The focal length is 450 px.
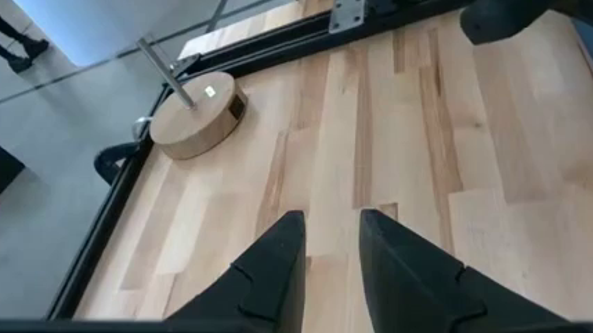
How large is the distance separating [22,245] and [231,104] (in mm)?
2420

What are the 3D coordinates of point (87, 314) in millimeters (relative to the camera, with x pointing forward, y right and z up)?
(483, -224, -159)

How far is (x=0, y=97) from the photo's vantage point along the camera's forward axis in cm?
424.2

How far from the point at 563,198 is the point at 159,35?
3.771 metres

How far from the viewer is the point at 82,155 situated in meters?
2.864

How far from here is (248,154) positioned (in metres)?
0.544

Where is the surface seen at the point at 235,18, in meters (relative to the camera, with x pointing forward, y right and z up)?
(3.231, -0.446, 1.084)

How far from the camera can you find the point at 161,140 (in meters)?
0.591

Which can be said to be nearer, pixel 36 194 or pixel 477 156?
pixel 477 156

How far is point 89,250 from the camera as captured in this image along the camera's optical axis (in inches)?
20.93

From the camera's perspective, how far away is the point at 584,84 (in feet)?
1.296

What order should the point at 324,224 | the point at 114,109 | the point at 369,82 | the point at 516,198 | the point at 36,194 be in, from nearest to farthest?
the point at 516,198 < the point at 324,224 < the point at 369,82 < the point at 36,194 < the point at 114,109

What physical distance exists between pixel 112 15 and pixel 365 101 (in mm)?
286

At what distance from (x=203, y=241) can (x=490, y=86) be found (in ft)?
1.095

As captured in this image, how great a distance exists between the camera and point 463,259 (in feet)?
1.123

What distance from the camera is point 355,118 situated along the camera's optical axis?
500 millimetres

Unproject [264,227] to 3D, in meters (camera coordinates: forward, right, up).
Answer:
(0.453, -0.032, -0.061)

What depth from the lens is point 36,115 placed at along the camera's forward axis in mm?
3685

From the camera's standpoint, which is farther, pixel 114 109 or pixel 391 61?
pixel 114 109

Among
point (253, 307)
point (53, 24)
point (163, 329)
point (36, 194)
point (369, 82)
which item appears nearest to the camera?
point (163, 329)

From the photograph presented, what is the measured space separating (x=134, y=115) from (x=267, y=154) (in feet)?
8.596

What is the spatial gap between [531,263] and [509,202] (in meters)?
0.054
